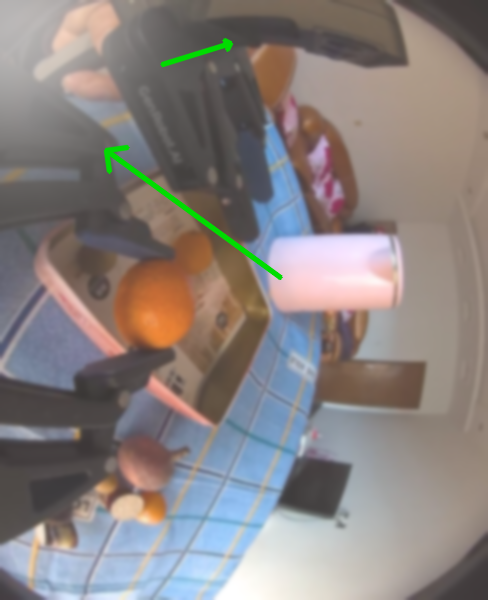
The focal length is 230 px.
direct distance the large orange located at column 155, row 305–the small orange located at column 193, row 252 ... 8.9cm
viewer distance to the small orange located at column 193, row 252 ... 17.4cm
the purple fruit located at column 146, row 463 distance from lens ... 13.1cm
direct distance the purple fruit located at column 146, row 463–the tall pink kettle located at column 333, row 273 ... 32.6cm
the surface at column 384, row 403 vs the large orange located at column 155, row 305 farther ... the surface at column 384, row 403
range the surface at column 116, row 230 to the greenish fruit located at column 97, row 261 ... 8.5cm
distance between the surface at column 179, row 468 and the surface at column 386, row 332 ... 430.7cm
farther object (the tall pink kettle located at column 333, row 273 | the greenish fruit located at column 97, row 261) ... the tall pink kettle
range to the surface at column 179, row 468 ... 20.2cm
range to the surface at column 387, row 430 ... 238.7cm
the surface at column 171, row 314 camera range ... 9.7cm
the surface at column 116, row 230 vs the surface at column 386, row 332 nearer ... the surface at column 116, row 230
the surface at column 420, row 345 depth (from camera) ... 299.1cm
